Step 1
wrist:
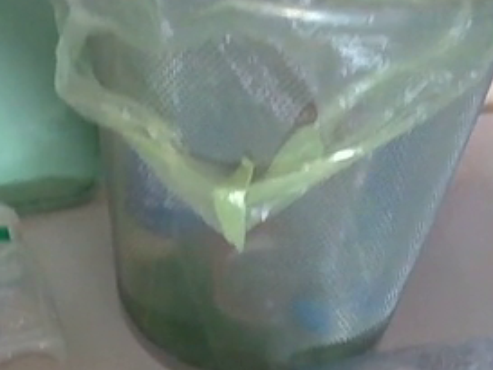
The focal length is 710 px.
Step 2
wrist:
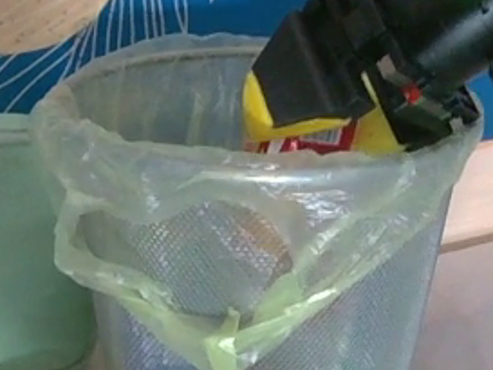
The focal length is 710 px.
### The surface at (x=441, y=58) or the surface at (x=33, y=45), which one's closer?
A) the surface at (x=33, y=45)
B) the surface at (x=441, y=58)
B

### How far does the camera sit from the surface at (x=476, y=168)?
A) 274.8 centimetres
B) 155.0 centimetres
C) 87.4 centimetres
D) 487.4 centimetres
C

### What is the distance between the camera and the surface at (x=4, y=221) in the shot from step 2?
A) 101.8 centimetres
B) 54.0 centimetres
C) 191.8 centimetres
B

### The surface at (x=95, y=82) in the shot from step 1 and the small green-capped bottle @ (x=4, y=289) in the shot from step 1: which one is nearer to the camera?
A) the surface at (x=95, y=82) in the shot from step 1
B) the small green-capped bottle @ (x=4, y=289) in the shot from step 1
A

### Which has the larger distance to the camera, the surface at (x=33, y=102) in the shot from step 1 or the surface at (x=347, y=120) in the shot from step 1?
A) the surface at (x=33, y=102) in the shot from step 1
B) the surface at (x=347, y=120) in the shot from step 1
A

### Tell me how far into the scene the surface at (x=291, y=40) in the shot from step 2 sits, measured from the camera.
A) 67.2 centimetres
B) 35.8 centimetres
B

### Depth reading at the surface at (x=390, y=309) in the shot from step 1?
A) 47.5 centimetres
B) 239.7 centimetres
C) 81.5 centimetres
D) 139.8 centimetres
A

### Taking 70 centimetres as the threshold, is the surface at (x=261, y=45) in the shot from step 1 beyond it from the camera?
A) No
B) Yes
A

